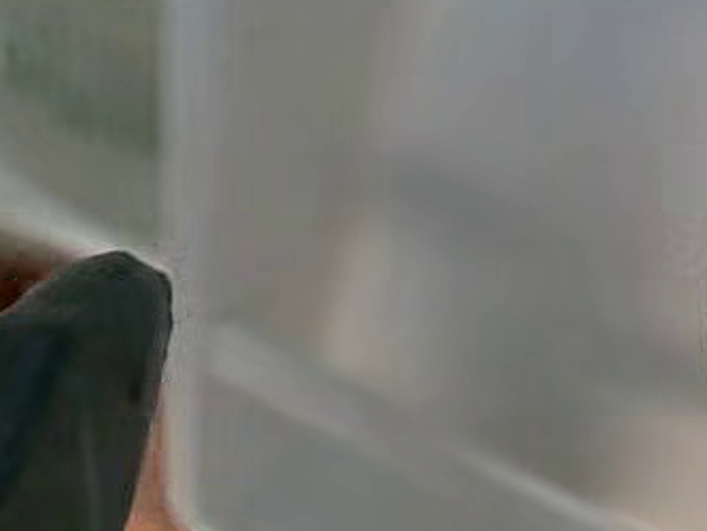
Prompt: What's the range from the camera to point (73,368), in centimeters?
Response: It's roughly 7.1 cm from the lens.

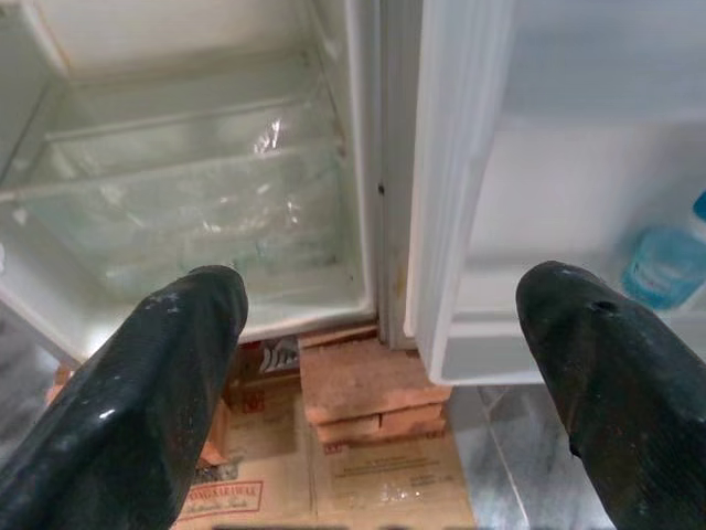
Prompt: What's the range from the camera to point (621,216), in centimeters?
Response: It's roughly 41.0 cm from the lens.

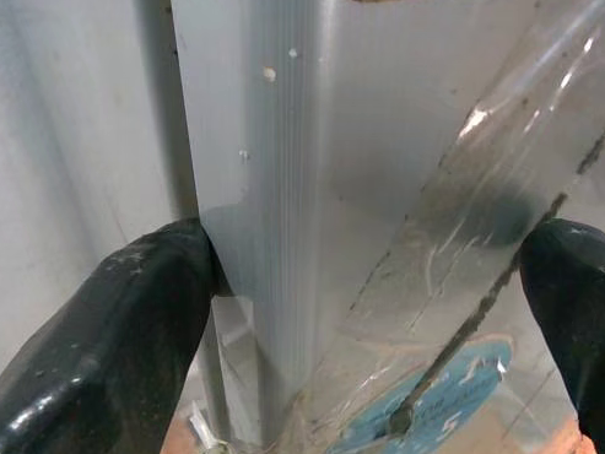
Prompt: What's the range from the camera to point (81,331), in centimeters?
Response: It's roughly 6.4 cm from the lens.

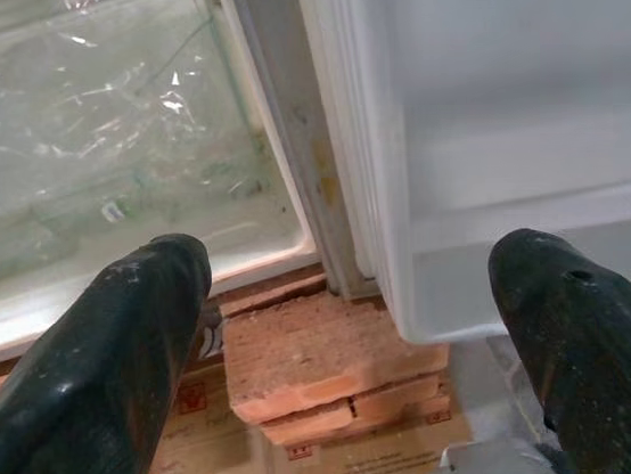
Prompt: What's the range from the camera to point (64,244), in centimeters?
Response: It's roughly 48.7 cm from the lens.

